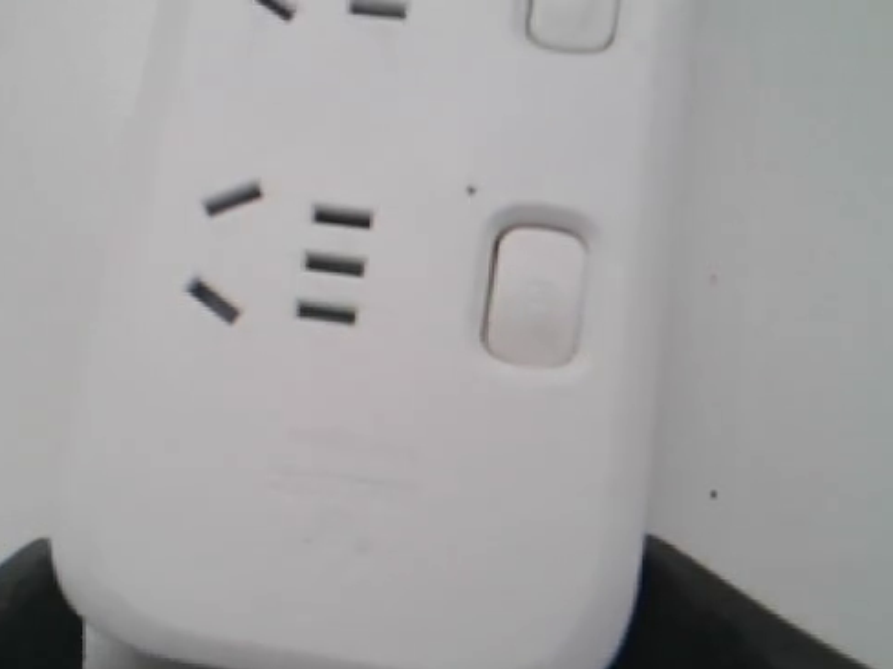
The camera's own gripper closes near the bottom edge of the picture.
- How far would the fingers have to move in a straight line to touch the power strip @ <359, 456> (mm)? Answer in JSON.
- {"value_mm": 33}
